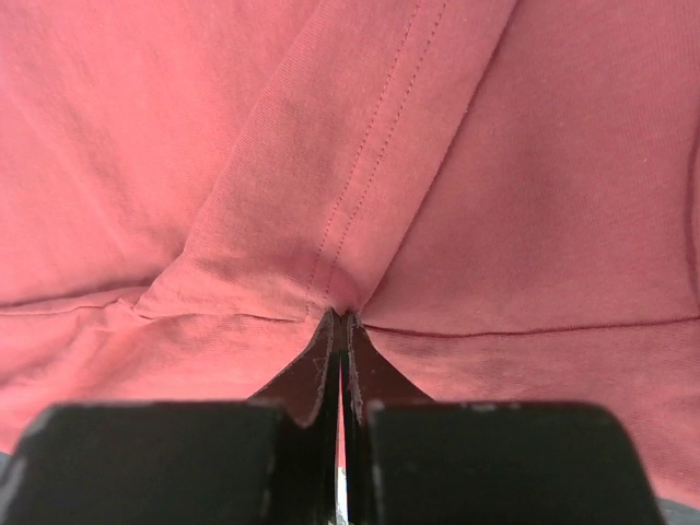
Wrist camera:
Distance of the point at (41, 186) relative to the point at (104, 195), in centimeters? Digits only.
4.0
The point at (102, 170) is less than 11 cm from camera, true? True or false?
False
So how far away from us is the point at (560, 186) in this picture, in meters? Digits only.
0.119
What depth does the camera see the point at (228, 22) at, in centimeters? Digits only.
13.7
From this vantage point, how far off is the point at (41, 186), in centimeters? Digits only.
19.7
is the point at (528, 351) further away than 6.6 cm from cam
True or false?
True
